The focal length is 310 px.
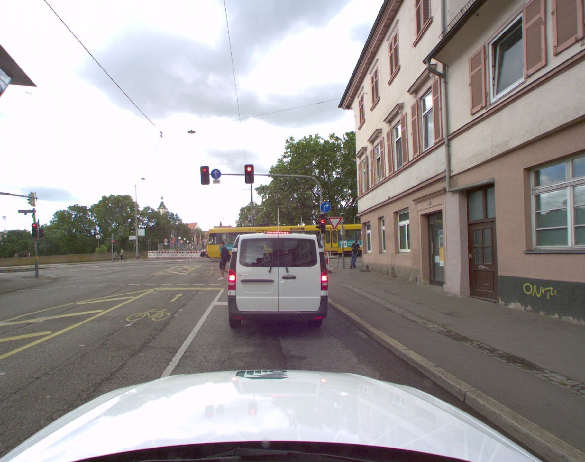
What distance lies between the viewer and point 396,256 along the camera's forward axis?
47.2ft

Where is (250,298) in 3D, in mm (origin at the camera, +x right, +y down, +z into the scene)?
(-773, 1198, 5427)

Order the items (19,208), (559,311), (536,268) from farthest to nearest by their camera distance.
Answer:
(19,208) → (536,268) → (559,311)

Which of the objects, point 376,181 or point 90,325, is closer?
point 90,325

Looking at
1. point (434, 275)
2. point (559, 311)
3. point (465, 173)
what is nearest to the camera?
point (559, 311)

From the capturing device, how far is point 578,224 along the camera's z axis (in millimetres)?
6580

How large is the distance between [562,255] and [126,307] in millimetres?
9799

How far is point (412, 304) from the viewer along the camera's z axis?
8.38 metres

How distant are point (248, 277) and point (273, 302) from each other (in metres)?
0.62

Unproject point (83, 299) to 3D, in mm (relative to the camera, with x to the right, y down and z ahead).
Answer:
(-6590, 2111, 8948)

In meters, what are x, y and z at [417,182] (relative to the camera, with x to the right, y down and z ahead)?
(4.49, -1.74, 12.25)

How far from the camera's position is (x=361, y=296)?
963 centimetres

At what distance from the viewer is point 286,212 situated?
4501cm

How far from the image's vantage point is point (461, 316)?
23.1 ft

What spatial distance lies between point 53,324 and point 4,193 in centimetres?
2184

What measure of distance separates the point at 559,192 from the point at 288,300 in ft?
19.3

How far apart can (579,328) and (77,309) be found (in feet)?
34.8

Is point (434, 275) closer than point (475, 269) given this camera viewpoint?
No

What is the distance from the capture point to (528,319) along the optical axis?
658 cm

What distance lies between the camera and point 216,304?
854 cm

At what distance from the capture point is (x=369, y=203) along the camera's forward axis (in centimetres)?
1809

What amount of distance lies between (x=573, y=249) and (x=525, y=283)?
3.72 ft

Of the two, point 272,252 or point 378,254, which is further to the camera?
point 378,254
